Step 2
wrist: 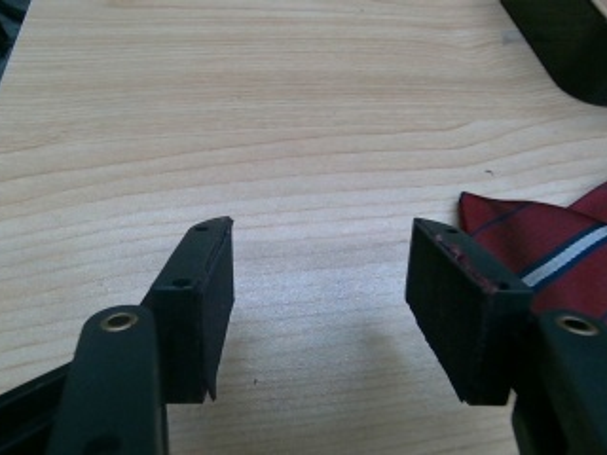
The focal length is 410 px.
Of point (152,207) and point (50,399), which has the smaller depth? point (50,399)
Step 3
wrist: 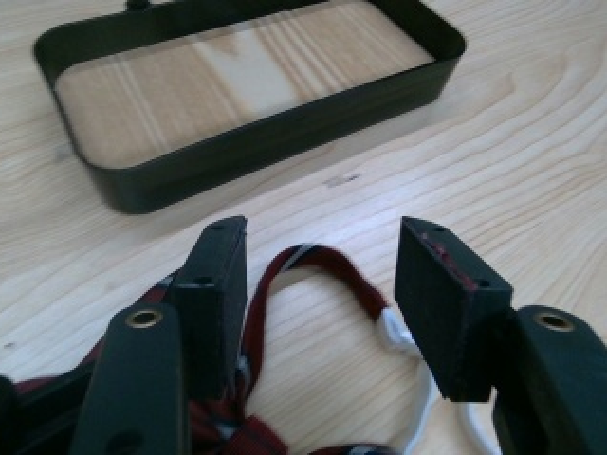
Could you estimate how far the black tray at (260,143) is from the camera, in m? 0.178 m
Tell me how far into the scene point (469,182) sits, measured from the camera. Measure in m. 0.207 m
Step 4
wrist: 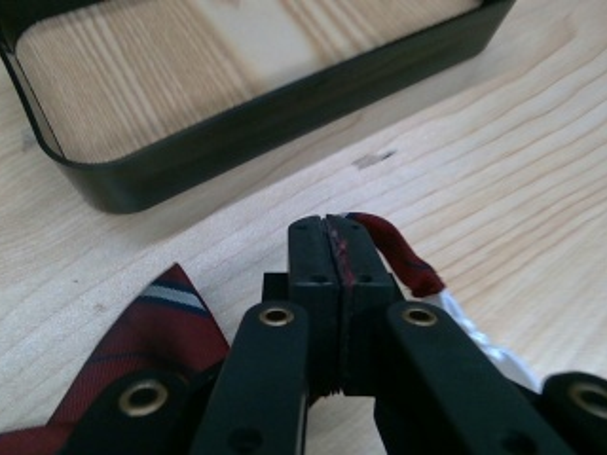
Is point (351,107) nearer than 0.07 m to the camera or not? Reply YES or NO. NO
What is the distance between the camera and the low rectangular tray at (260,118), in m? 0.136 m
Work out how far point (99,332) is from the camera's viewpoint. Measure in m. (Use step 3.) 0.146 m
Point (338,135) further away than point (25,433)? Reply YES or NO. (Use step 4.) YES
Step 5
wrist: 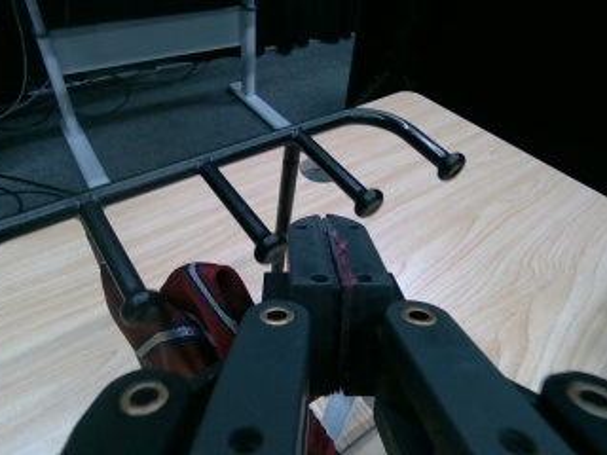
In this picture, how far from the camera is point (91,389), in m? 0.274 m
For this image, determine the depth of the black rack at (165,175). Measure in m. 0.149 m
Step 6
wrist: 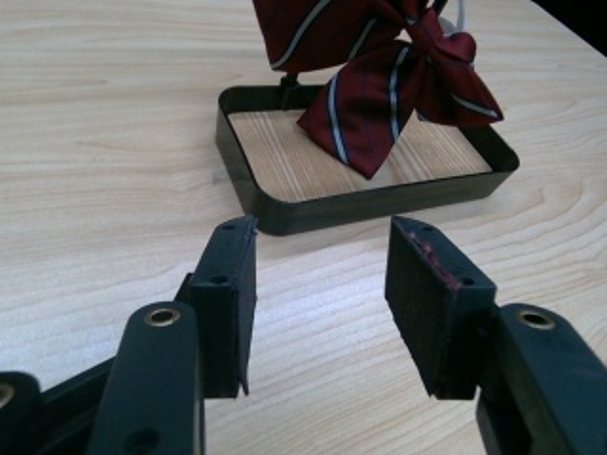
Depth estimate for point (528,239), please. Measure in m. 0.293 m
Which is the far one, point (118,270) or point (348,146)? point (348,146)
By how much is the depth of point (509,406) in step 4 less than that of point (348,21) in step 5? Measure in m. 2.309 m
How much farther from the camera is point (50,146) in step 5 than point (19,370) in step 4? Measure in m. 1.360 m
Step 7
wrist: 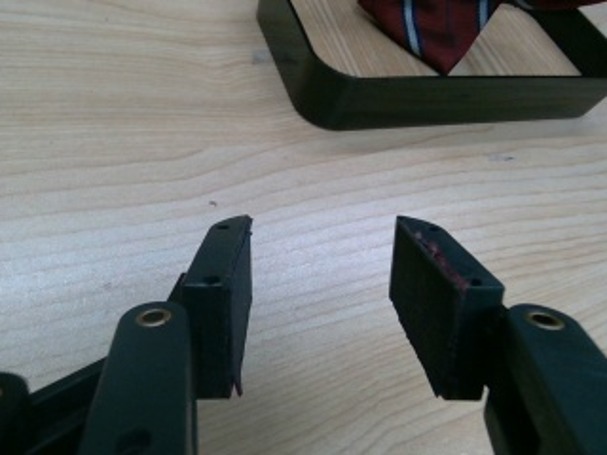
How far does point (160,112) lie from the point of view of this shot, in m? 0.165 m
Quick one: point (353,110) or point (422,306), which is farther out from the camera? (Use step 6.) point (353,110)
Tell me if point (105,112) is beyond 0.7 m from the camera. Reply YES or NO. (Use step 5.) YES
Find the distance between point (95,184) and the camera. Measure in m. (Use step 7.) 0.141 m
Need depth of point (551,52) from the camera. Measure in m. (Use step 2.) 0.184 m
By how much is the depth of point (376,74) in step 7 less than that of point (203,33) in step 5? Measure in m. 1.380 m
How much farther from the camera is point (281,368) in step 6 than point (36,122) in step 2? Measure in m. 0.039 m
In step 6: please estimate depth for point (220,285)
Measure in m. 0.073 m
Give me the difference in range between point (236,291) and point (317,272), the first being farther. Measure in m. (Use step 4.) 0.048 m
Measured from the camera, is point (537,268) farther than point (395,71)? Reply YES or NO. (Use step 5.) NO
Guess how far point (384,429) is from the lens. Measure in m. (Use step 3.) 0.142 m
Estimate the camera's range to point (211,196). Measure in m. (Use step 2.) 0.140 m
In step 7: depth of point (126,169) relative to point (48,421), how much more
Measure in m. 0.089 m
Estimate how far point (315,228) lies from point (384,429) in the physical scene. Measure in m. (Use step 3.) 0.082 m
